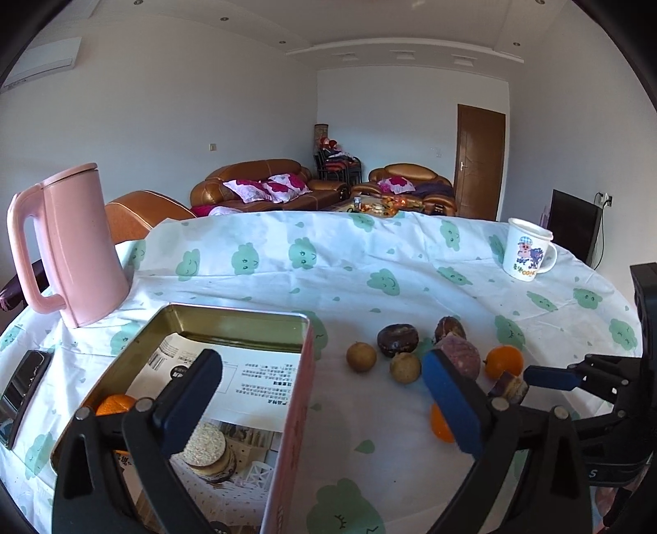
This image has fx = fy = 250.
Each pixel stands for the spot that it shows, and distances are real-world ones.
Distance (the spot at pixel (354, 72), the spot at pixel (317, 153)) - 182.6 cm
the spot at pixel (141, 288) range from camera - 30.4 cm
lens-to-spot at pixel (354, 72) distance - 340.4 cm
